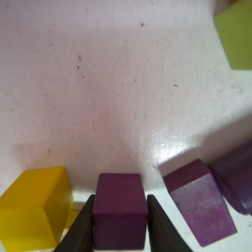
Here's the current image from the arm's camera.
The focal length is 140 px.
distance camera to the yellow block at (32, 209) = 0.068 m
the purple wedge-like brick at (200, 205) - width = 0.027 m
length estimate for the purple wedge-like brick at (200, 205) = 0.058 m
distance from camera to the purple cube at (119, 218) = 0.072 m
